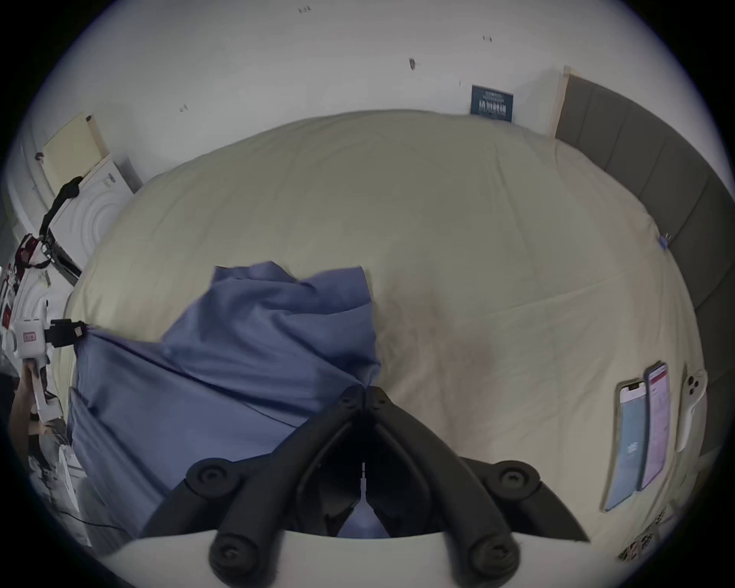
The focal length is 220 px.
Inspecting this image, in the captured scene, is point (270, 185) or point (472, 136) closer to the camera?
point (270, 185)

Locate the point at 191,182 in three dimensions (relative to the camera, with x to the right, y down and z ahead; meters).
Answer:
(-0.480, -0.306, 0.412)

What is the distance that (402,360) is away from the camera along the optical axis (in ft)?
0.495

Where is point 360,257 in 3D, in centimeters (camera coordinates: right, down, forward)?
(-0.6, -3.5, 20.0)

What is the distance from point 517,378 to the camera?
133mm

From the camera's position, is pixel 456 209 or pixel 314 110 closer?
pixel 456 209

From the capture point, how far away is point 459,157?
298 millimetres

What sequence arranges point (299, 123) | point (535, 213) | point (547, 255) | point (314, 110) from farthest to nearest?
point (314, 110) > point (299, 123) > point (535, 213) > point (547, 255)

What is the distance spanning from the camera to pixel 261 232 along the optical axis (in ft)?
0.772

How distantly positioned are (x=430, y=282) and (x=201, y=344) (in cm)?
22.0

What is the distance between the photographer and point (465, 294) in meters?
0.172

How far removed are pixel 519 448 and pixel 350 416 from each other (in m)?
0.139

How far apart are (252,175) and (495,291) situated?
16.98 inches

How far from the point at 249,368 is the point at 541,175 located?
1.645 ft

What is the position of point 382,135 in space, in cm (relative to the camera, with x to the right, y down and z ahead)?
(3.1, -33.6, 37.9)

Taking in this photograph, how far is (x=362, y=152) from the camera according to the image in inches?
12.89

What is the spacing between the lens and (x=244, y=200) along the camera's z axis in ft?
0.939

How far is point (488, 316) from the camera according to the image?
160 millimetres

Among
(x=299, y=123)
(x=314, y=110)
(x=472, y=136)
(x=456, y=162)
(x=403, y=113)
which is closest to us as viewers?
(x=456, y=162)

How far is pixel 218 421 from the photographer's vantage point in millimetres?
133

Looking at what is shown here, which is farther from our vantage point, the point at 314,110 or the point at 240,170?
the point at 314,110

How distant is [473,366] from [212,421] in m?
0.217

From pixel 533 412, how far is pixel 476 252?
15.1cm
